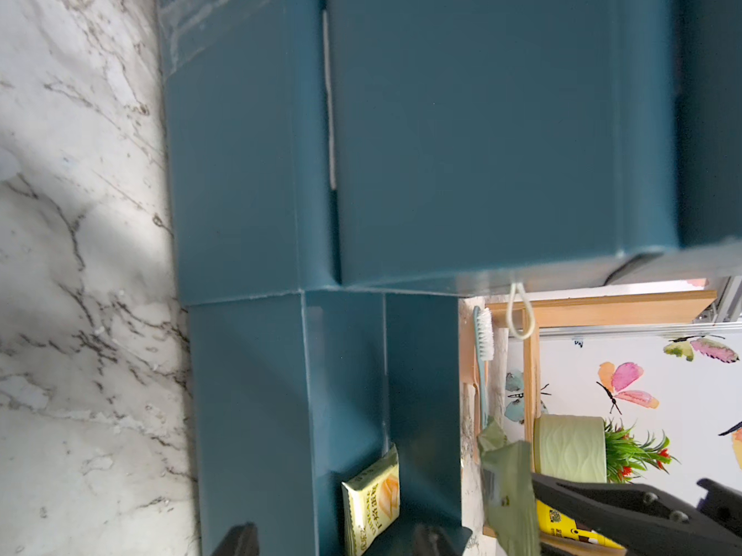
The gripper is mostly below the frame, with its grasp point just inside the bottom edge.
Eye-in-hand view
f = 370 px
Measure the gap from the fingertips to the pale yellow cookie packet at [371, 489]. Report lengths in m. Use a full sentence.
The distance separating the pale yellow cookie packet at [371, 489] from the fingertips is 0.140m.

